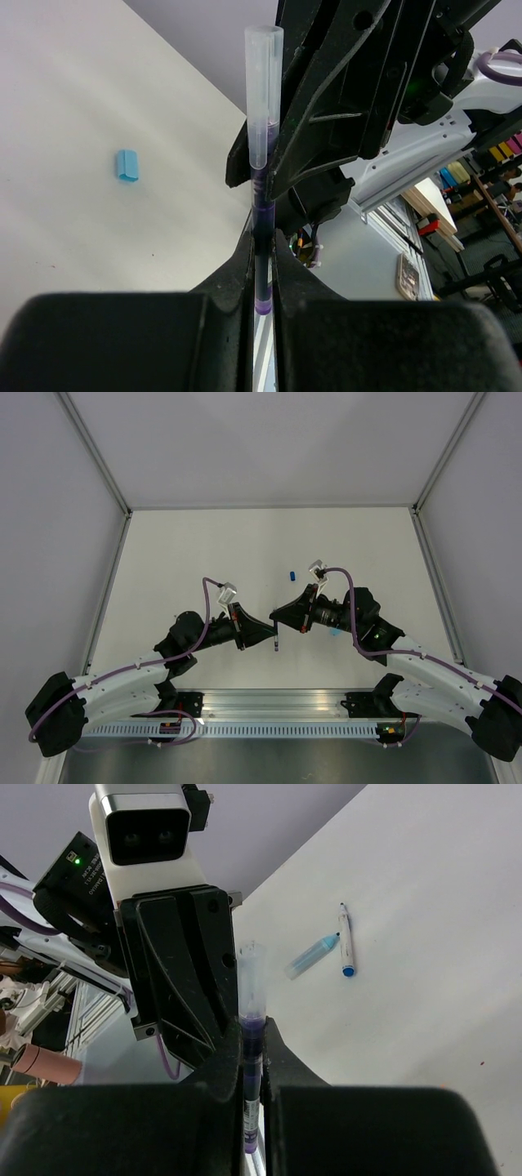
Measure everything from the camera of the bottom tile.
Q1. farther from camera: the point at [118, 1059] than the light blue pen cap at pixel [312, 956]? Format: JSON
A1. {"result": true}

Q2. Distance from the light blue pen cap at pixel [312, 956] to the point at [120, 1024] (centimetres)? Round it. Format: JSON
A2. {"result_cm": 53}

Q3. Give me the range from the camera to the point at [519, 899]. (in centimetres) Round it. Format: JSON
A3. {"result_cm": 35}

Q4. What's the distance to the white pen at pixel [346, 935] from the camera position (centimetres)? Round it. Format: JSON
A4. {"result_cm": 47}

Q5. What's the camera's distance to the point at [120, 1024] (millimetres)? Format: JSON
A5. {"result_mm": 781}

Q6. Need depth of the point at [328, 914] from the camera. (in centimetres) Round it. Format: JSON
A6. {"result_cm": 53}

